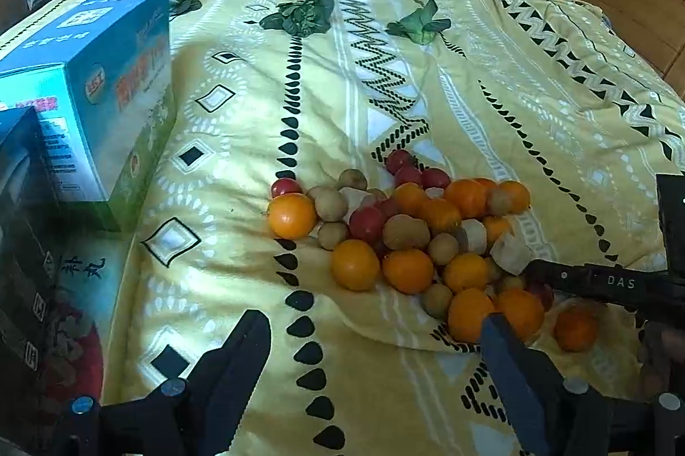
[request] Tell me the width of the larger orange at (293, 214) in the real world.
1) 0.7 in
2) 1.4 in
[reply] 2
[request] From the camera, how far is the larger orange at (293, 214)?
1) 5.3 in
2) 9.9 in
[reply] 2
